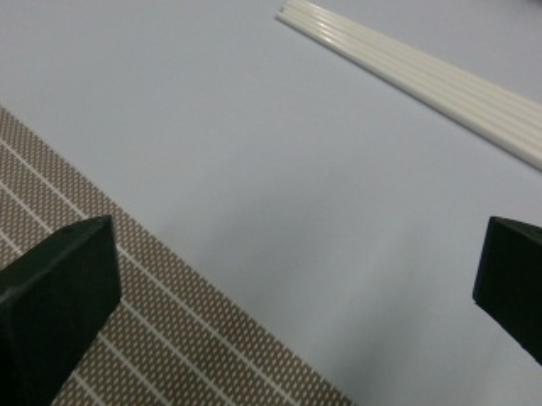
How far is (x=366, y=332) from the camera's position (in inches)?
5.23

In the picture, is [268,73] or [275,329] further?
[268,73]

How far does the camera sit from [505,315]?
0.080m

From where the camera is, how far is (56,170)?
160 millimetres

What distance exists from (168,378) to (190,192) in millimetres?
74

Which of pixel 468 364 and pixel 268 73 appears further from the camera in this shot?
pixel 268 73

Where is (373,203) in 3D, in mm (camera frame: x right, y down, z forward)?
(45, 0, 164)

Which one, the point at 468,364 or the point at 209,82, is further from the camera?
the point at 209,82

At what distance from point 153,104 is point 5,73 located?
3.26 inches

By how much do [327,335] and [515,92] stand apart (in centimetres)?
18.4

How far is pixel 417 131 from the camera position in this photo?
0.626 feet

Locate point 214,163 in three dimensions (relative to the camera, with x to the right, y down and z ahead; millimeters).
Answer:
(-26, -18, 169)

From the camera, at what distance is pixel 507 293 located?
7.9 centimetres

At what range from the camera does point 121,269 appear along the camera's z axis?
137 mm

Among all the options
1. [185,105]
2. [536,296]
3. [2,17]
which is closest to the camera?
[536,296]

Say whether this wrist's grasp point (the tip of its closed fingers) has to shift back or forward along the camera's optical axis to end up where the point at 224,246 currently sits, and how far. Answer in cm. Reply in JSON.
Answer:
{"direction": "forward", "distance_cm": 3.3}

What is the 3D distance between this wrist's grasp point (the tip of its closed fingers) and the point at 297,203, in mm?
47

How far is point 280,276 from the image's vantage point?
0.465 ft

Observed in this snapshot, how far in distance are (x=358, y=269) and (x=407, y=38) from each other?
6.64 inches

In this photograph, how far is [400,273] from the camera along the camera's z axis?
14.6cm

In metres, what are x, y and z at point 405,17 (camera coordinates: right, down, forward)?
(0.091, -0.126, 0.249)

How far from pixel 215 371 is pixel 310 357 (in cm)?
3.2

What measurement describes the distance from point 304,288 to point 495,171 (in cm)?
11.5

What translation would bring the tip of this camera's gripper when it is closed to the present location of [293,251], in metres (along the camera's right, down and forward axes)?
(0.002, 0.012, 0.034)

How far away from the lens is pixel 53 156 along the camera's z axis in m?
0.163

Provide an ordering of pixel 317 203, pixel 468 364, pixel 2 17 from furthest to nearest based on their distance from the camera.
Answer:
pixel 2 17
pixel 317 203
pixel 468 364

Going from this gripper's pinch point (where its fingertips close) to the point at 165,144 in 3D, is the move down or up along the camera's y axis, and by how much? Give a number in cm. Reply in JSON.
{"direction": "up", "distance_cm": 3.5}
